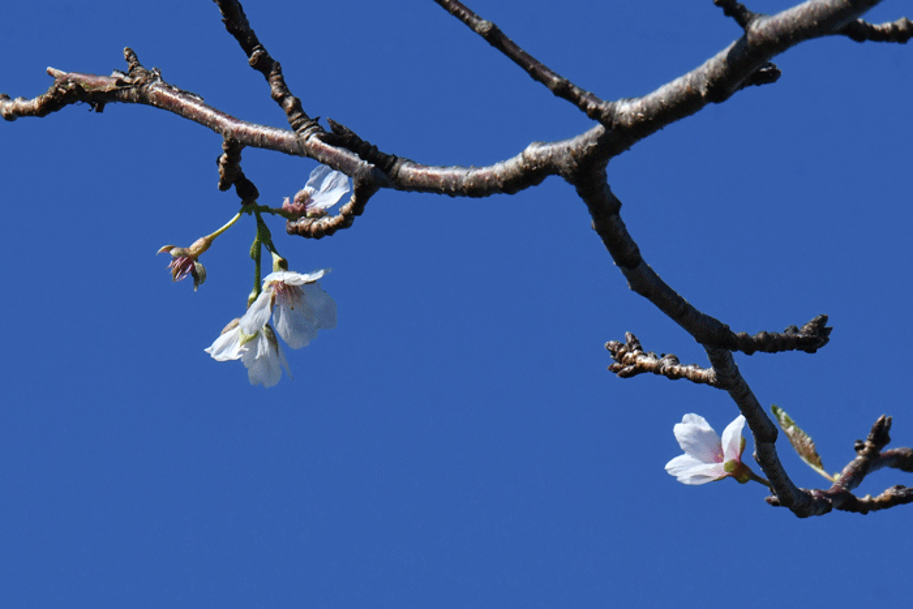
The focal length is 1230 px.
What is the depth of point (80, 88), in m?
0.453
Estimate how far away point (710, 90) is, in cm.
30.4
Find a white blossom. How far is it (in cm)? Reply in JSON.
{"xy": [707, 451], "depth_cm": 46.8}
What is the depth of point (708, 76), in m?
0.303
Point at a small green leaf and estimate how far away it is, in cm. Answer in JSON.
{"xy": [800, 441], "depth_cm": 44.5}
